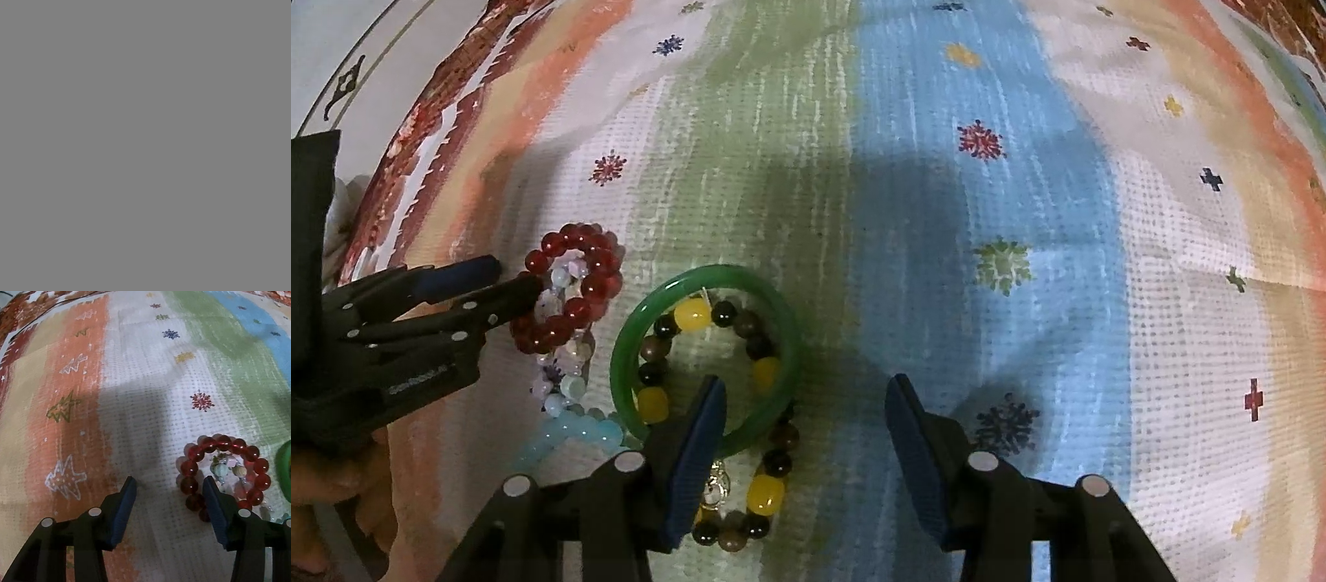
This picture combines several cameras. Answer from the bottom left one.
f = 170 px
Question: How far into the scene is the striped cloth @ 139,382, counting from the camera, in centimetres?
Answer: 15.9 centimetres

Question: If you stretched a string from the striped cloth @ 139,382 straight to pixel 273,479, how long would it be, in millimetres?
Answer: 153 millimetres

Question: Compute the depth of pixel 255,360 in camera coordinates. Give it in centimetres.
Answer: 16.5 centimetres

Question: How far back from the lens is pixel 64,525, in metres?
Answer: 0.072 metres

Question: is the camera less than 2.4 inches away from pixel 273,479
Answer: Nope

